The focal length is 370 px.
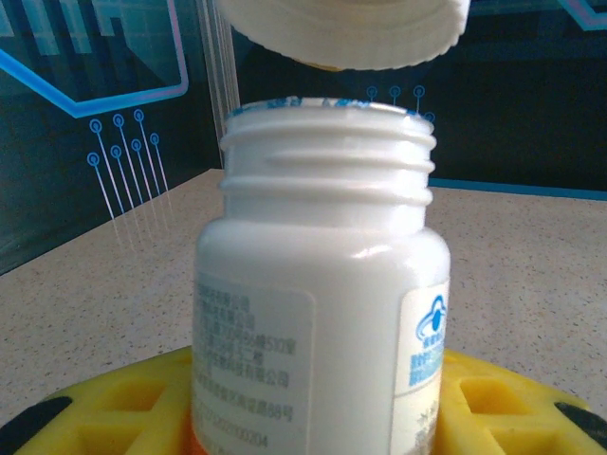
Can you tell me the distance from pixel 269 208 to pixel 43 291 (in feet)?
1.318

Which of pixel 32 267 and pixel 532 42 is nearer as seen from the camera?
pixel 32 267

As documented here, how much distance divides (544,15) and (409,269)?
22.57 inches

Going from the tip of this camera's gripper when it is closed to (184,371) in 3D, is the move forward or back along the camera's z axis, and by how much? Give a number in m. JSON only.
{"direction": "back", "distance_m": 0.019}

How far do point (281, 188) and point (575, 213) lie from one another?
0.517 meters

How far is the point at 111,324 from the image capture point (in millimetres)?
311

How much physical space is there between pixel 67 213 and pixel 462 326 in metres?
0.459

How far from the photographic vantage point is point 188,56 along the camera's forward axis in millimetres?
612

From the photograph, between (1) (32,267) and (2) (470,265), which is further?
(1) (32,267)

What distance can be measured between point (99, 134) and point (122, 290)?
24.2cm

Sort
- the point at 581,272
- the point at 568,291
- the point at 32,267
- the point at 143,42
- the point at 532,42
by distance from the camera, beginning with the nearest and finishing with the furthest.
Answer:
1. the point at 568,291
2. the point at 581,272
3. the point at 32,267
4. the point at 532,42
5. the point at 143,42

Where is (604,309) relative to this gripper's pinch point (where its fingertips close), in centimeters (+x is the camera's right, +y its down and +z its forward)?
(23.9, 3.2, 19.8)

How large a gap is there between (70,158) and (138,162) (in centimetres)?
10.6

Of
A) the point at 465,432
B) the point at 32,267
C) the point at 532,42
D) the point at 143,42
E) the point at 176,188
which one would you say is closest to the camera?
the point at 465,432

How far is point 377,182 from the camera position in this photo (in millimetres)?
56

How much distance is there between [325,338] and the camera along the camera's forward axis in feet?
0.170

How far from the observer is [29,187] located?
0.412 meters

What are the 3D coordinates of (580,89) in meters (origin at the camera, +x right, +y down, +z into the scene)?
(0.366, -0.181, 0.482)

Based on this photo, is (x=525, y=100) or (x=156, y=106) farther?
(x=156, y=106)

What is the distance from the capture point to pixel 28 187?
410mm

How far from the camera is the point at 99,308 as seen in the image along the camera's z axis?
331 mm

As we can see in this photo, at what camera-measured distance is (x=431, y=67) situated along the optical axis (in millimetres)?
541

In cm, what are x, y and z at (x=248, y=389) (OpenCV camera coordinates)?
(-0.8, 2.4, 5.4)

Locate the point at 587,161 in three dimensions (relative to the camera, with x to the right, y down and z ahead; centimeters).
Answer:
(39.9, -9.2, 51.3)

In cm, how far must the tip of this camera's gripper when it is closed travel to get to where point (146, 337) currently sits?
24.4

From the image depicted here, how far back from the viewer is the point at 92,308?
331mm

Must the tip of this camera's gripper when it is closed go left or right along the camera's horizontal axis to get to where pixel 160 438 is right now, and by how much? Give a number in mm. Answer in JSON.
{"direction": "left", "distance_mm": 23}
